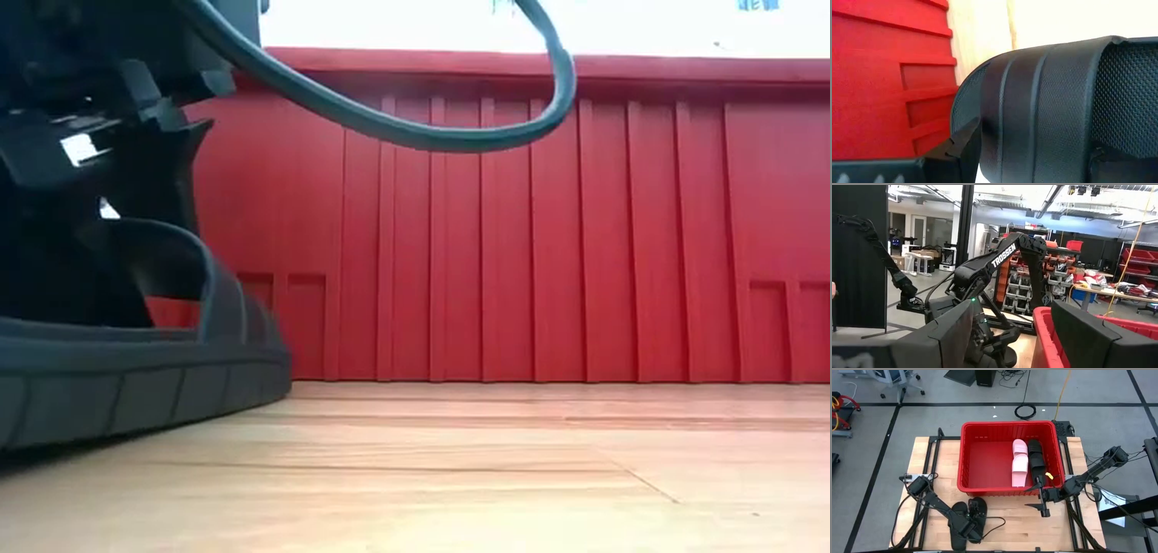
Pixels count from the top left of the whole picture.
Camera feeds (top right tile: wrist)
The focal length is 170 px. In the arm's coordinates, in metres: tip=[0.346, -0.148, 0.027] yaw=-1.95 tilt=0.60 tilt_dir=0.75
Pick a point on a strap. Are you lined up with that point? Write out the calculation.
Strap: at (1046, 106)
Spot straight below the gripper: (1011, 121)
Gap right in the picture ≈ 0.027 m
Gap up in the picture ≈ 0.016 m
Picture right, in the arm's axes = (cos(yaw), sin(yaw)) = (cos(-1.95), sin(-1.95)) = (-0.370, -0.929)
Picture up, in the arm's axes = (-sin(yaw), cos(yaw)) = (0.929, -0.370)
Move = gap right × picture right + gap up × picture up = 0.027 × (-0.370, -0.929) + 0.016 × (0.929, -0.370) = (0.005, -0.031) m
Target = tip + move = (0.346, -0.148) + (0.005, -0.031) = (0.351, -0.179) m
Length of the move = √(0.005² + (-0.031)²) = 0.031 m
Lined up (within 0.02 m)? 0.031 ≥ 0.02, so no
